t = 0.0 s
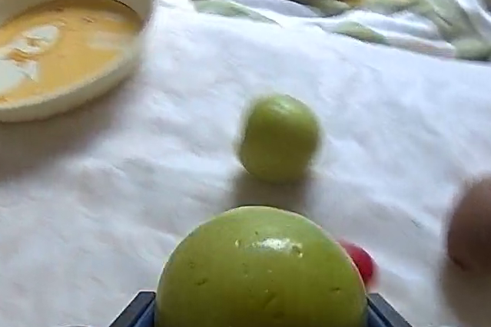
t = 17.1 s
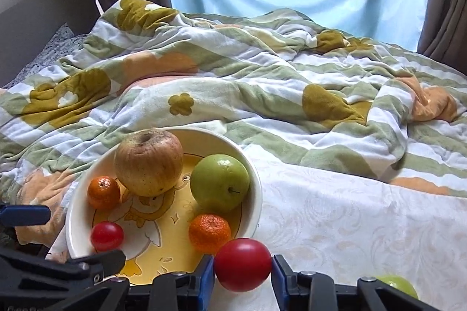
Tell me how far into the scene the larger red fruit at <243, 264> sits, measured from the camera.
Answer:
About 134 millimeters
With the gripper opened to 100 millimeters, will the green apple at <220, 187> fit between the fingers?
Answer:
Yes
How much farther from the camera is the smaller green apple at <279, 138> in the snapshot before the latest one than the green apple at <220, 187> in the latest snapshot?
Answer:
89 millimeters
